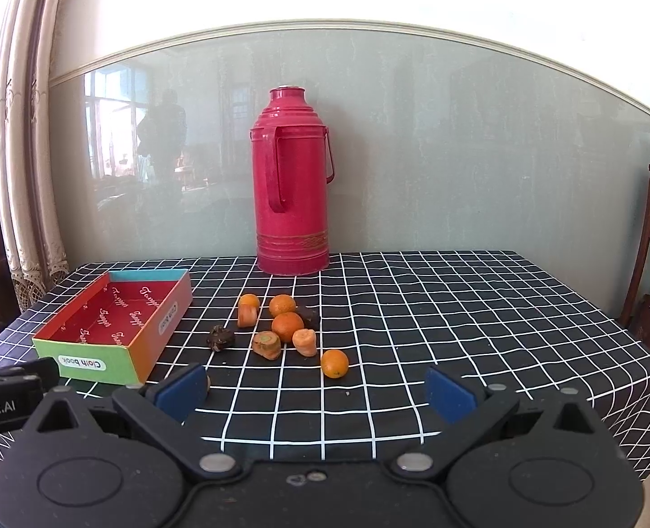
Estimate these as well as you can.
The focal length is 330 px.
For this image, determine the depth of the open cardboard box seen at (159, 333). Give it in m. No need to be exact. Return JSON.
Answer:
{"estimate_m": 0.38}
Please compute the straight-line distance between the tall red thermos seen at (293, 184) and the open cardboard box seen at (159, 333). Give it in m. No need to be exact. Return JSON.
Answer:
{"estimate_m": 0.34}
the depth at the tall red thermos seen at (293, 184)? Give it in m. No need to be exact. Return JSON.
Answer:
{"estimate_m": 0.58}
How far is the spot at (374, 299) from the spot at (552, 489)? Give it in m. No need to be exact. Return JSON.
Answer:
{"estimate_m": 0.50}
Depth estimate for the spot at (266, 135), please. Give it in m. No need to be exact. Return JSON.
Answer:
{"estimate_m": 0.52}
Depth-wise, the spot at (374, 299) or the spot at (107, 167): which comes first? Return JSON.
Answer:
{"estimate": "spot at (374, 299)"}
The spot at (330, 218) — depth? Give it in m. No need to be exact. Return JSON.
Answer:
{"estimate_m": 0.75}
